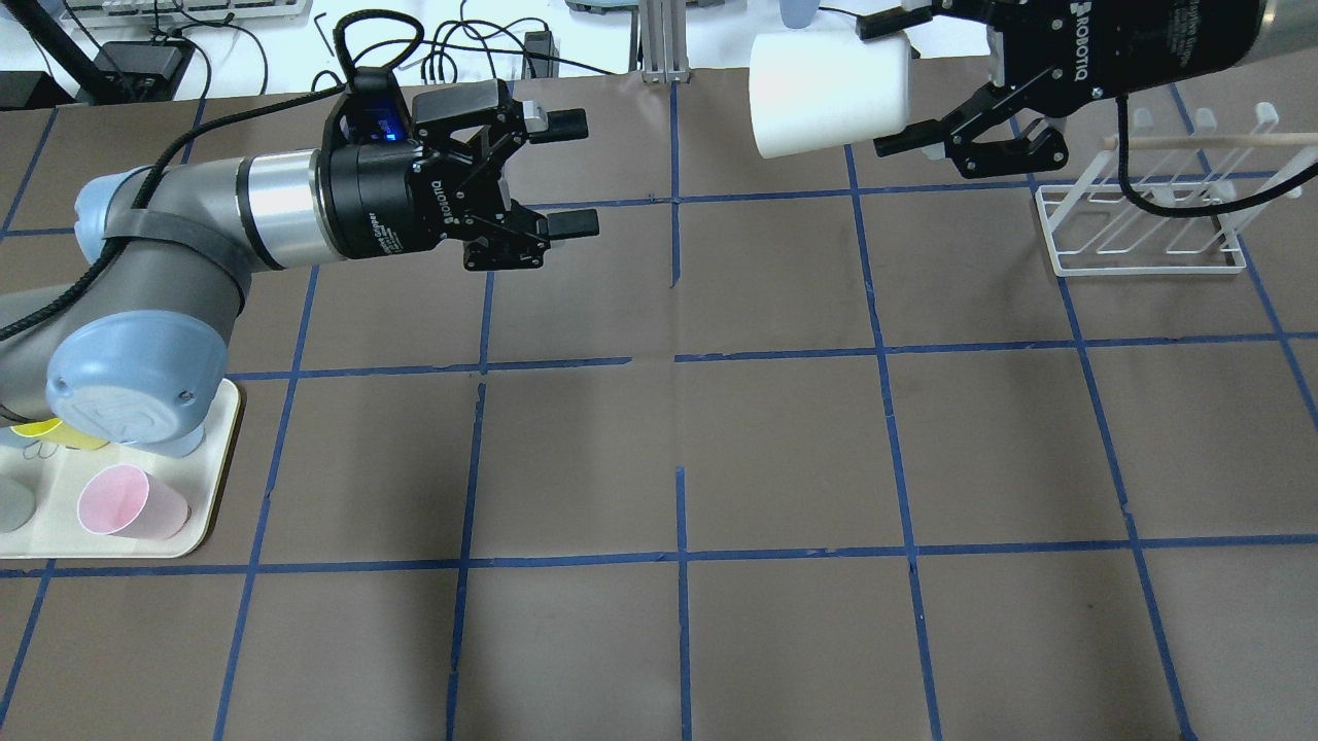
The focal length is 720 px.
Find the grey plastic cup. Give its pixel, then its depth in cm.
(18, 493), 82.7 cm
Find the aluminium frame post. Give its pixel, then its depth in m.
(664, 23), 0.971 m
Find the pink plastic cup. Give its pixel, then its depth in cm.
(119, 499), 80.5 cm
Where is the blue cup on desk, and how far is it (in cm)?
(795, 13), 117.9 cm
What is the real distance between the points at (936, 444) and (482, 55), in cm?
92.8
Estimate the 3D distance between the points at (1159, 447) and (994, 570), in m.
0.244
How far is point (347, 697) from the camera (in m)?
0.743
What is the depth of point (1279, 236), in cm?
90.6
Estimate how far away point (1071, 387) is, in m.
0.838
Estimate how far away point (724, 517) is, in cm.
79.8
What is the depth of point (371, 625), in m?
0.770
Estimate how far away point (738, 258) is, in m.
0.941
